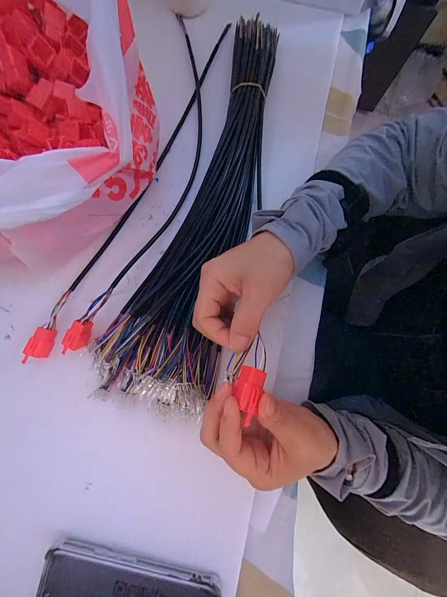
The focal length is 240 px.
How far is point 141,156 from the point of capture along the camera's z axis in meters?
0.248

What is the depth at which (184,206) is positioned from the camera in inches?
12.15

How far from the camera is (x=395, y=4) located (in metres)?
0.391

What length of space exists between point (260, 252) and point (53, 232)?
0.695ft

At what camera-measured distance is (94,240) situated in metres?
0.279

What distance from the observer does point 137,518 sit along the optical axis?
25.5 cm

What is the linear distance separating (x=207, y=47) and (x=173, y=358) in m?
0.704

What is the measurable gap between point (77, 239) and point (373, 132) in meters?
0.341

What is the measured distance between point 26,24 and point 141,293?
0.301 m

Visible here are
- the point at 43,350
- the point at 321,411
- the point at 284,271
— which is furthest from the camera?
the point at 43,350

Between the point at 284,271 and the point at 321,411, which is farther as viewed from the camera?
the point at 321,411

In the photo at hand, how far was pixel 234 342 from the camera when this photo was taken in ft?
0.620

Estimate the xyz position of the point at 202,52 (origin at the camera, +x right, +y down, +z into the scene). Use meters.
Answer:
(-0.050, -0.577, 0.572)

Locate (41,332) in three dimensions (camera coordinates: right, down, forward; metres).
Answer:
(-0.197, 0.037, 0.263)

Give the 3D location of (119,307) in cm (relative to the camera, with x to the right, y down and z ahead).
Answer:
(-11.9, 1.0, 28.1)

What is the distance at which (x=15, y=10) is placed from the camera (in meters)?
0.243

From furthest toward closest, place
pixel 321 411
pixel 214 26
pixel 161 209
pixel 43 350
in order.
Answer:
pixel 214 26, pixel 161 209, pixel 43 350, pixel 321 411

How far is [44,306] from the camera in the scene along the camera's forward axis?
0.907 ft

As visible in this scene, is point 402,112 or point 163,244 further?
point 402,112

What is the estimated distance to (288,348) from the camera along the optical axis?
0.290 metres

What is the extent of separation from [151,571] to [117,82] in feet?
1.454

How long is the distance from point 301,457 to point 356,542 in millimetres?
333

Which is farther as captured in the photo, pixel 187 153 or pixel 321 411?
pixel 187 153
